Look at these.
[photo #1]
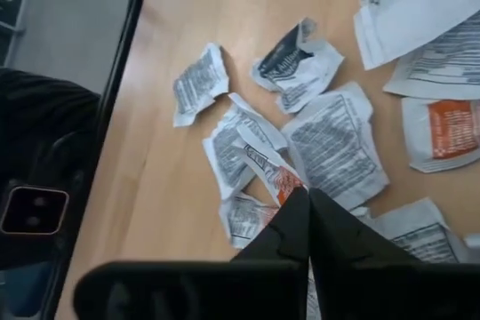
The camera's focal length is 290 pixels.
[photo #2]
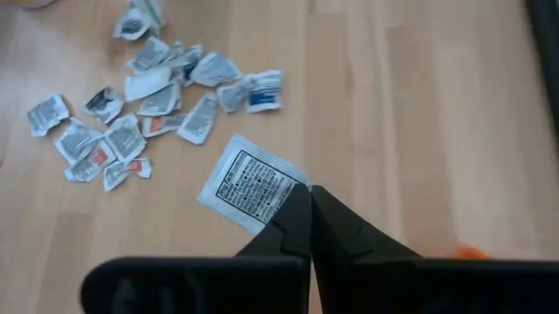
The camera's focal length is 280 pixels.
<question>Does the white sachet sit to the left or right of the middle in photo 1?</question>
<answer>right</answer>
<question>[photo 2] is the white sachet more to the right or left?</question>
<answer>left</answer>
